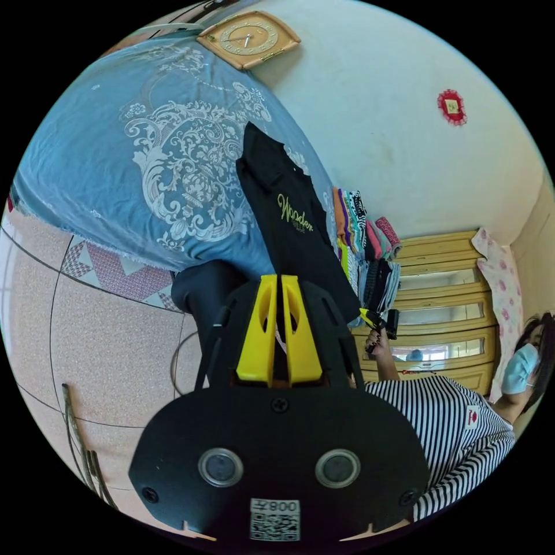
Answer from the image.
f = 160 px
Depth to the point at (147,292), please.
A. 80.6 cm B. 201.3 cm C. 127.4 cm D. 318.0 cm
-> A.
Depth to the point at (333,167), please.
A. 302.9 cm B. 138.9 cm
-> B.
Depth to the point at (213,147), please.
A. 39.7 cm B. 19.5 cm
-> A.
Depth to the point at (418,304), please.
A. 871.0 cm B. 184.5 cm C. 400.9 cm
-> B.
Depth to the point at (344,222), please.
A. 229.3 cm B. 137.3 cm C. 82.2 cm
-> B.
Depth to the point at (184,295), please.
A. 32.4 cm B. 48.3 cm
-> B.
